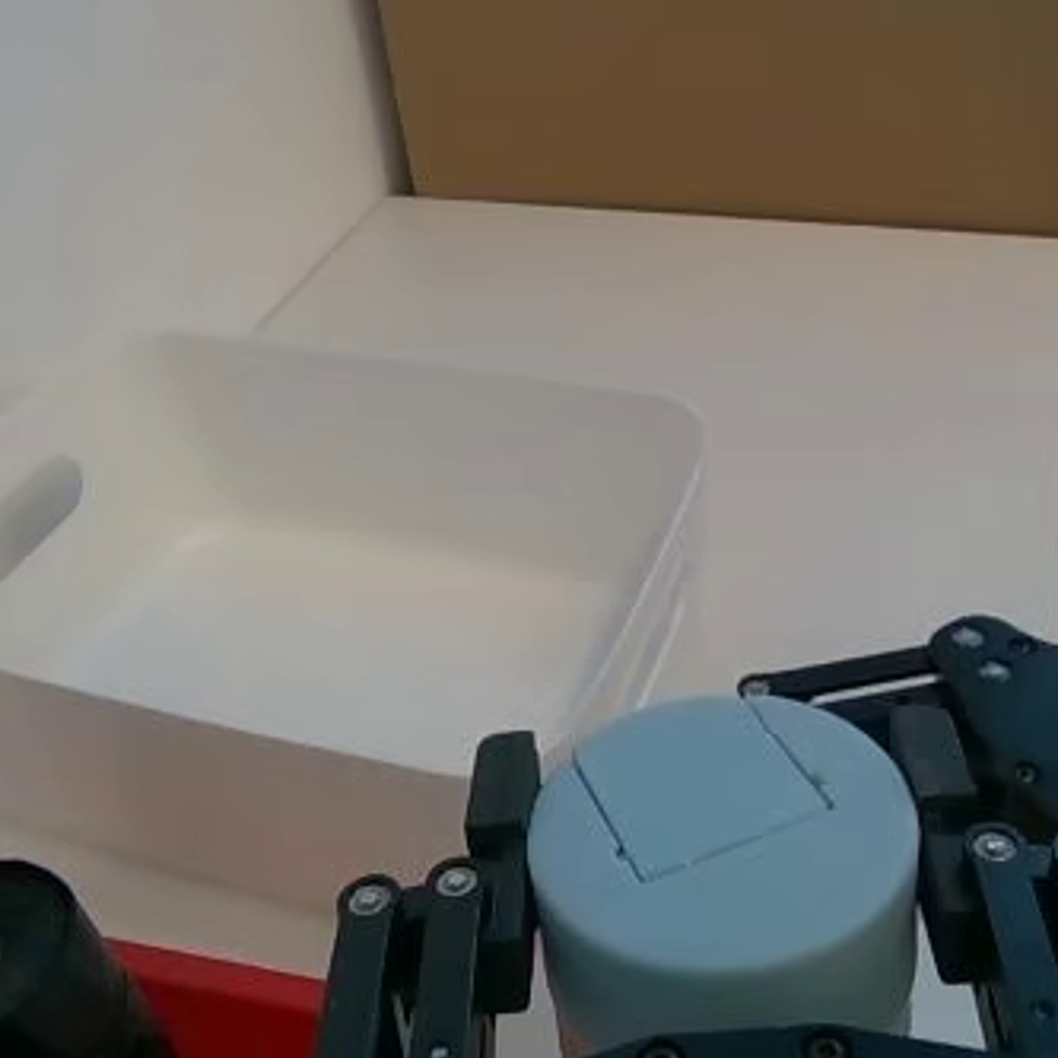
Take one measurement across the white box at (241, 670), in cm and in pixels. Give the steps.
True span ≈ 22.2 cm
Edges: (212, 874), (287, 349)
Span in the image = √((287 − 212)² + (874 − 349)²) = 530 px
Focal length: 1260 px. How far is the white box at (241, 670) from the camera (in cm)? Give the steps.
Distance = focal length × true span / span in the image = 1260 × 22.2 / 530 = 52.8 cm
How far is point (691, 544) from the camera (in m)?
0.496
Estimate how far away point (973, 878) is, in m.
0.155
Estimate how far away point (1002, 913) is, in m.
0.149
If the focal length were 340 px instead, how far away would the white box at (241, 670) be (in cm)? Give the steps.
Distance = focal length × true span / span in the image = 340 × 22.2 / 530 = 14.2 cm
